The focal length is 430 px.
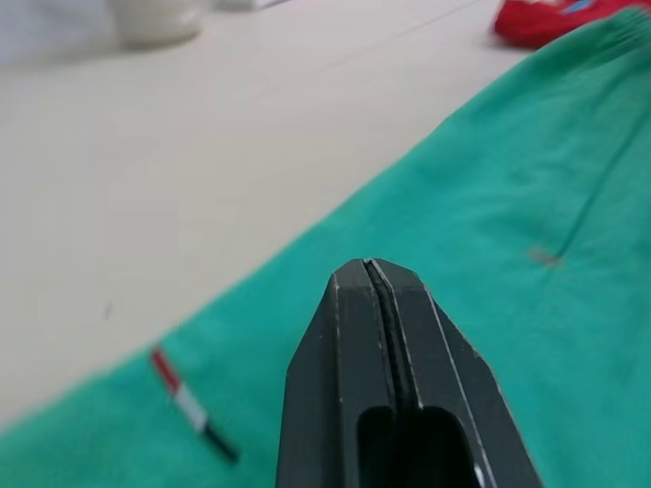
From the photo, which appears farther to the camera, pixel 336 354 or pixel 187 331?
pixel 187 331

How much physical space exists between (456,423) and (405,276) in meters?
0.029

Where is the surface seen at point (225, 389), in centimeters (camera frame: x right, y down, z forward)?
(-2.4, 3.4, 10.2)

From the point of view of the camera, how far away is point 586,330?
0.119 m

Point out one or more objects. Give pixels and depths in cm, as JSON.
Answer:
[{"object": "small striped tag", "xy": [189, 404], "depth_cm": 10.1}]

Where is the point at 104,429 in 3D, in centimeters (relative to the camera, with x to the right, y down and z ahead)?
(-5.0, 4.2, 9.7)

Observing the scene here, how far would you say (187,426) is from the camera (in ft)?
0.322

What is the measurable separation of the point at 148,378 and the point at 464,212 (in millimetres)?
117

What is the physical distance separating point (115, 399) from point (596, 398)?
11.3cm

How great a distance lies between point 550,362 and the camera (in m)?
0.111

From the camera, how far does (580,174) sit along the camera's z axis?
6.98 inches

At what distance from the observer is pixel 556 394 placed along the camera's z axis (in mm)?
103

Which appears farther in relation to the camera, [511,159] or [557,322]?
[511,159]

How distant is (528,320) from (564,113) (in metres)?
0.139

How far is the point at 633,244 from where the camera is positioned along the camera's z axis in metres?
0.145

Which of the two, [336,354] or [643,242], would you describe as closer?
[336,354]

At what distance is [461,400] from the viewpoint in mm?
59

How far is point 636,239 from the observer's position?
0.479ft
